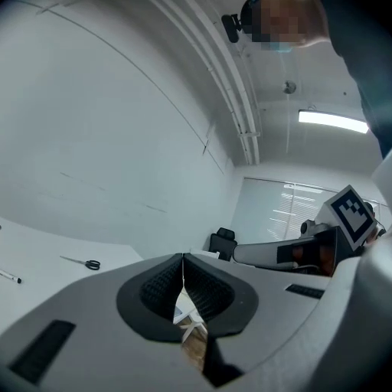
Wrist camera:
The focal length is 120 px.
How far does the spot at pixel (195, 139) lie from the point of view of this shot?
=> 1.41m
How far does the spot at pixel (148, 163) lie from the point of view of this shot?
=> 0.94m
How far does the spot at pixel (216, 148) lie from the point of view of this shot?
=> 1.90m
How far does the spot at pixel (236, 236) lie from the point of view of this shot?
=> 2.24m
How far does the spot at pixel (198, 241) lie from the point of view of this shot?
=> 1.85m
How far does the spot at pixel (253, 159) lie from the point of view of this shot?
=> 2.45m
